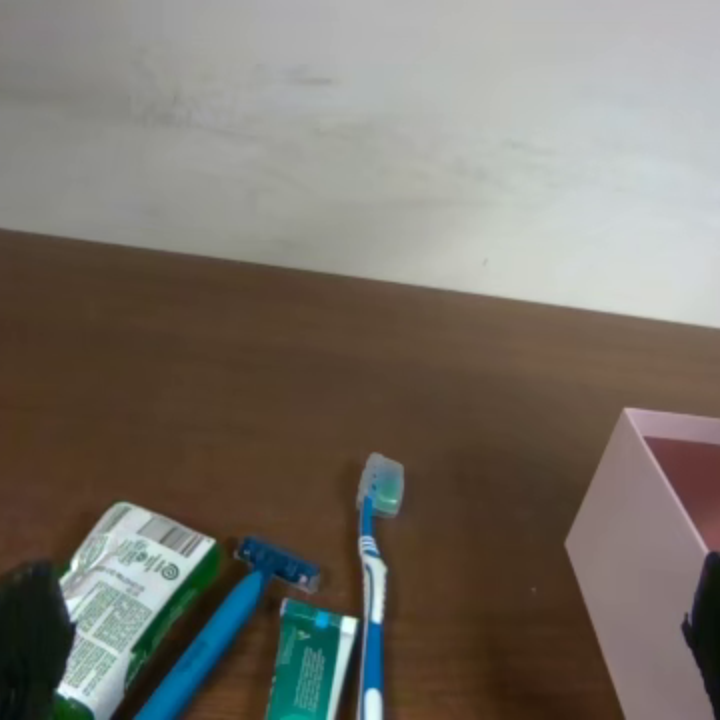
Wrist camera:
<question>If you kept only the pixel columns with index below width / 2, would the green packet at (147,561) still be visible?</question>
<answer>yes</answer>
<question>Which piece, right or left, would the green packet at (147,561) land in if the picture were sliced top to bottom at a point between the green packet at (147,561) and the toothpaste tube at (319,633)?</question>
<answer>left</answer>
